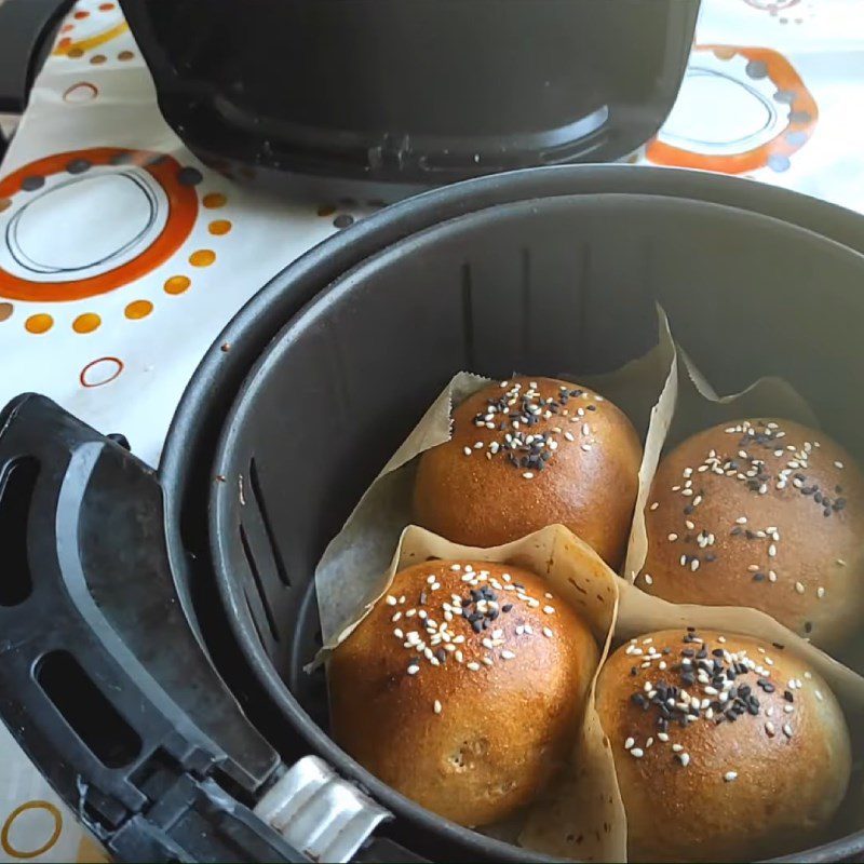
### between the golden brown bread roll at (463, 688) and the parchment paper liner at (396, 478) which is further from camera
parchment paper liner

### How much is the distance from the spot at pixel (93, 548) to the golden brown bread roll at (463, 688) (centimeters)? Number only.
10.4

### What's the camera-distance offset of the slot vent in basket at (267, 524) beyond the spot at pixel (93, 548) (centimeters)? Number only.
7.5

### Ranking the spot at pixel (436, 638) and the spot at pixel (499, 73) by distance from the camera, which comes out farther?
spot at pixel (499, 73)

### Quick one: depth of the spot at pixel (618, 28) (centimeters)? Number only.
46.6

